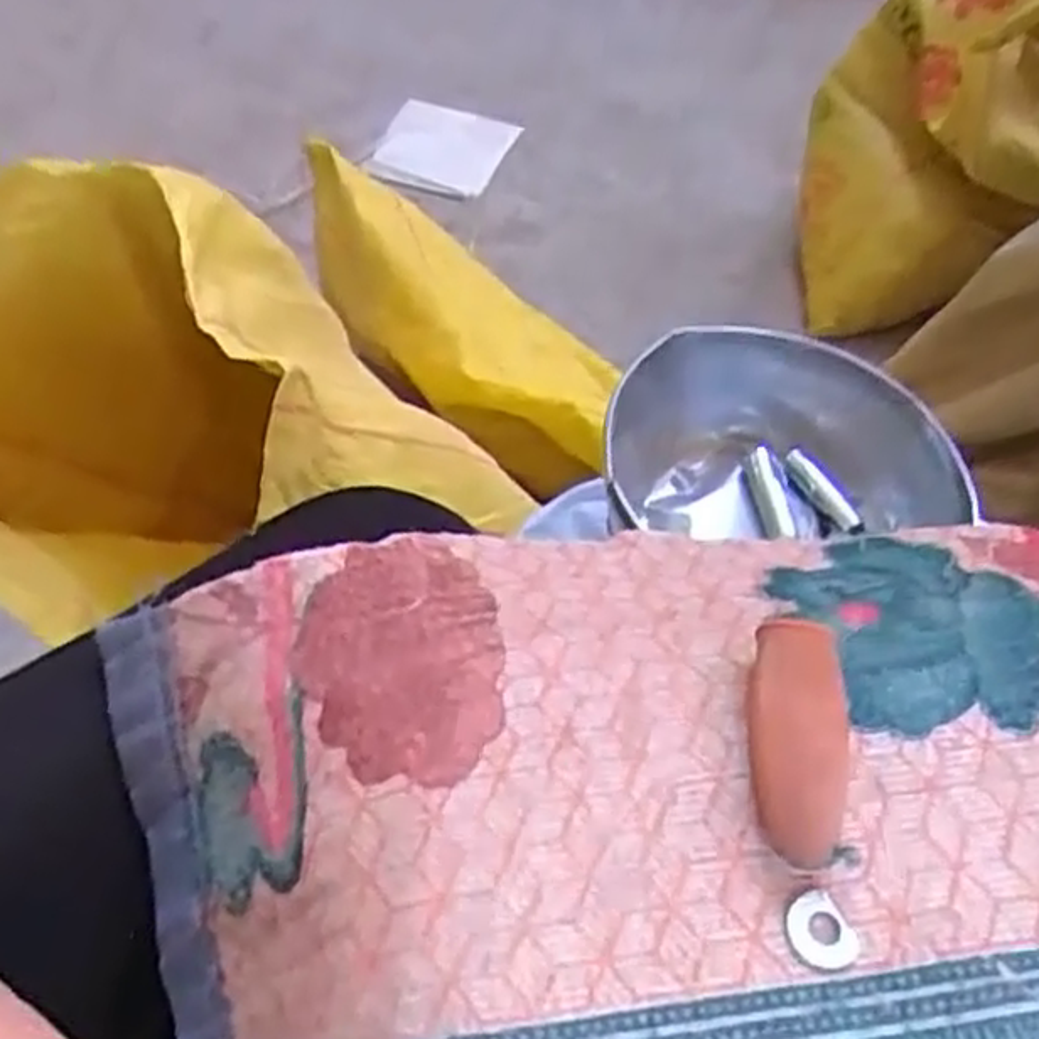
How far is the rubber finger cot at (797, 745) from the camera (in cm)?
29.6
